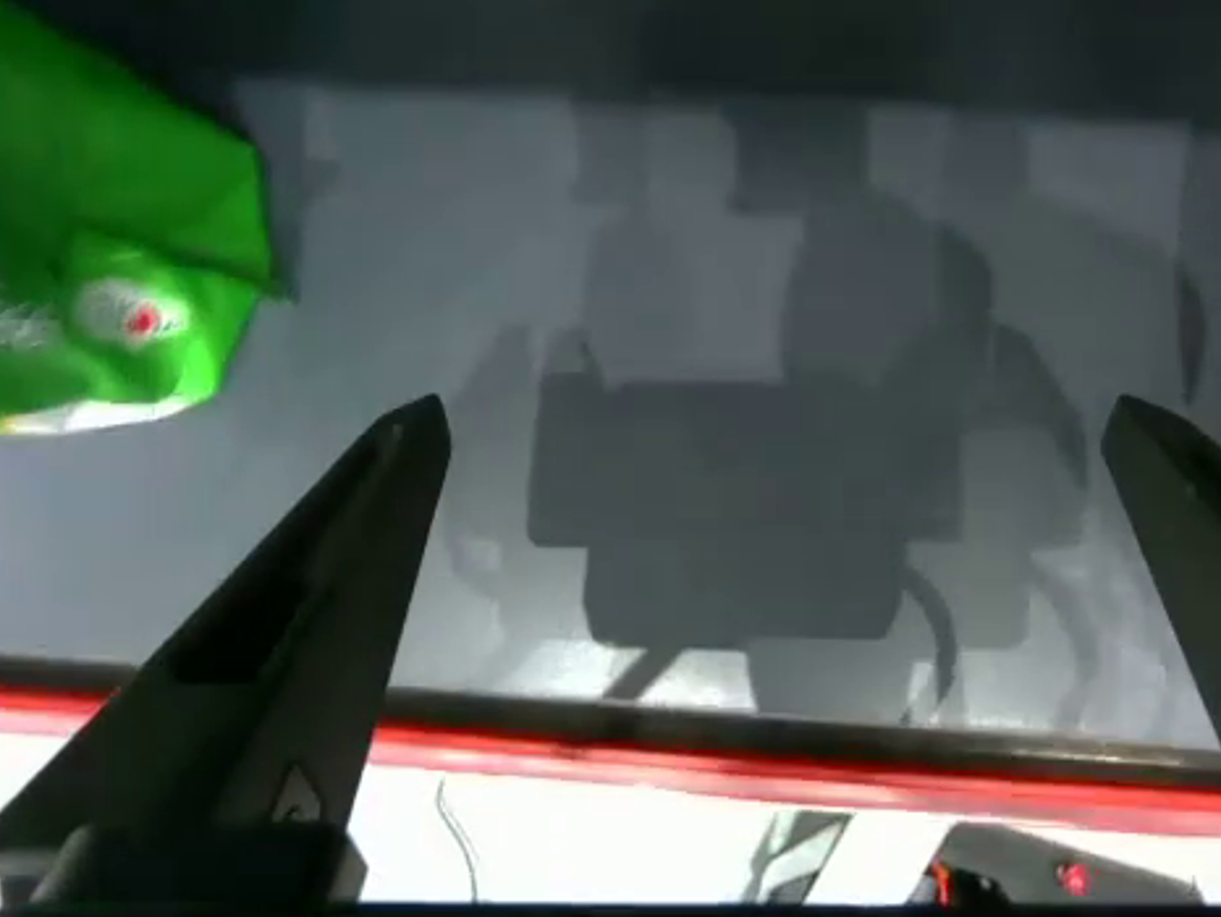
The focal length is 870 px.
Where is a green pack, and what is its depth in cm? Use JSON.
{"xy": [37, 286], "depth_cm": 14.0}
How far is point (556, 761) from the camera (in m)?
0.178
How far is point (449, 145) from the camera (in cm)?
18.9
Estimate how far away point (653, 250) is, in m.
0.186
